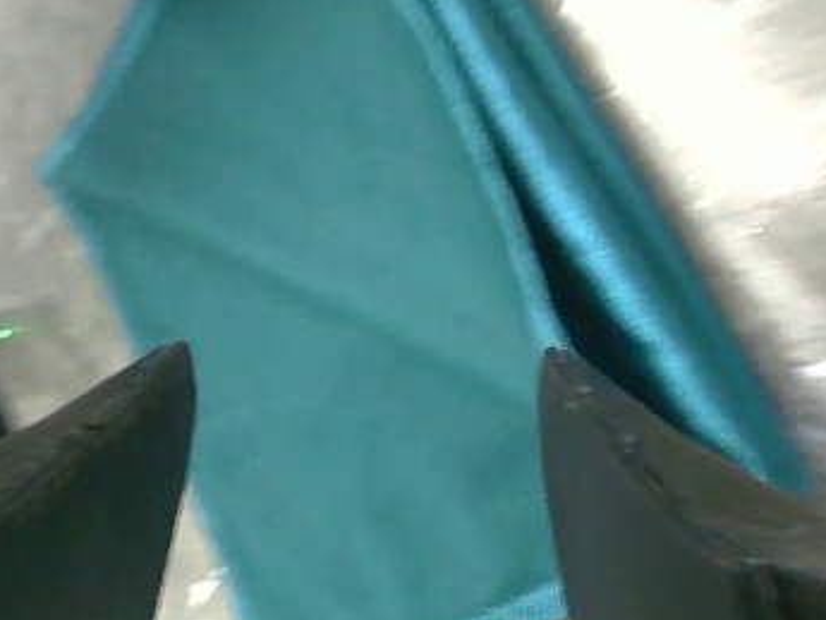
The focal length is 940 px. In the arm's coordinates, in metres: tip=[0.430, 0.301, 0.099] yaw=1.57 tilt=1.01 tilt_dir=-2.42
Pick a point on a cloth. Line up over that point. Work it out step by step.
Cloth: pixel (341, 171)
Spot straight below the gripper: (610, 304)
Gap right in the picture ≈ -0.103 m
Gap up in the picture ≈ 0.020 m
Picture right, in the arm's axes = (cos(yaw), sin(yaw)) = (cos(1.57), sin(1.57)) = (0.001, 1.000)
Picture up, in the arm's axes = (-sin(yaw), cos(yaw)) = (-1.000, 0.001)
Move = gap right · picture right + gap up · picture up = -0.103 · (0.001, 1.000) + 0.020 · (-1.000, 0.001) = (-0.020, -0.103) m
Goal = tip + move = (0.430, 0.301) + (-0.020, -0.103) = (0.410, 0.198) m
Length of the move = √((-0.020)² + (-0.103)²) = 0.105 m
Lined up before the move (within 0.02 m)? 0.105 ≥ 0.02, so no
